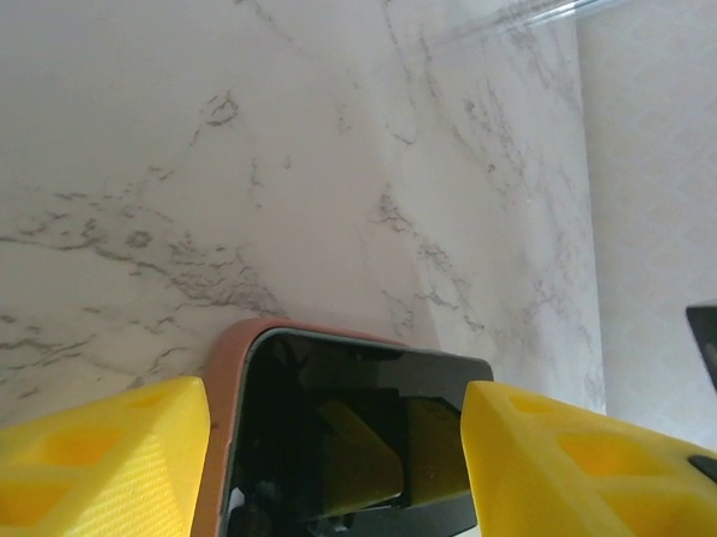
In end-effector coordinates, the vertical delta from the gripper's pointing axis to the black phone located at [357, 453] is 5.1 centimeters down.
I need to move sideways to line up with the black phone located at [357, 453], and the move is 0.7 centimeters to the right.
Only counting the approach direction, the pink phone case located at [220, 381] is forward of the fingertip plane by 1.4 centimeters.
